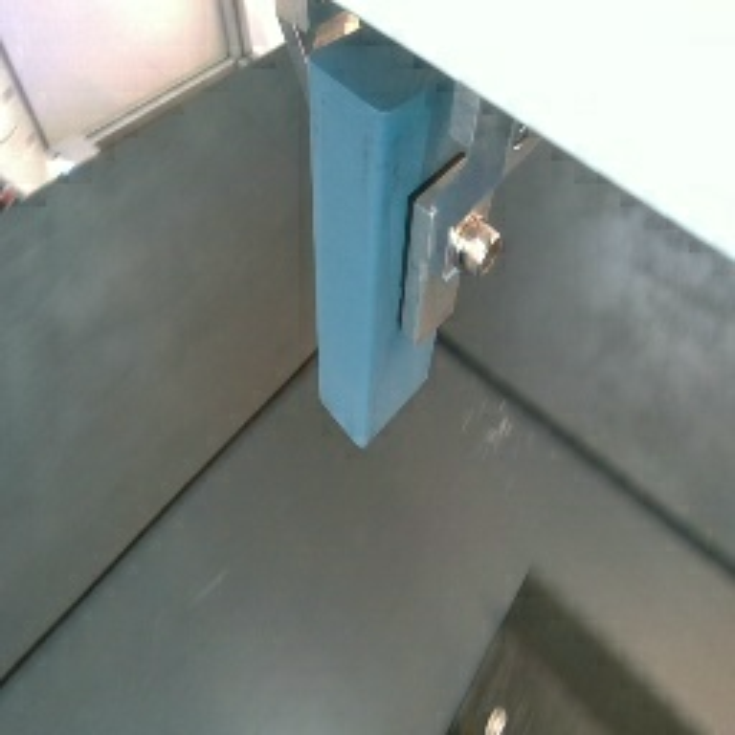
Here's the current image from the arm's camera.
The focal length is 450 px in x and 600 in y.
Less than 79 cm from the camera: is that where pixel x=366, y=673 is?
Yes
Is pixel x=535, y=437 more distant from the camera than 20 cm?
Yes
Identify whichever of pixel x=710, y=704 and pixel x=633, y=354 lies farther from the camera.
Pixel x=633, y=354
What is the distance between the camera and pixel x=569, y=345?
40.2 cm
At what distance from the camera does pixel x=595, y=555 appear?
35.7 cm
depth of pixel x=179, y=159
38.7 cm
